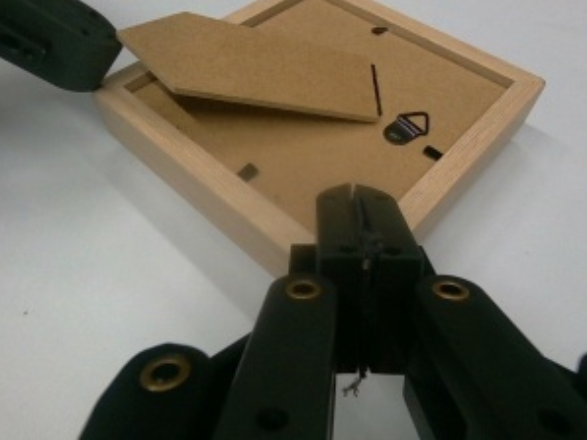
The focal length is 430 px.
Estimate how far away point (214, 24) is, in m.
0.15
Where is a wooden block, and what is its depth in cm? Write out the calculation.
Pixel: (218, 61)
Edges: (127, 45), (373, 82)
Apparent size = √((373 - 127)² + (82 - 45)²) = 249 px
True size ≈ 8.5 cm
Depth = focal length · true size / apparent size = 430 · 8.5 / 249 = 14.7 cm
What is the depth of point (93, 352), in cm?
12.6
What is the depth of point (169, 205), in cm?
15.9
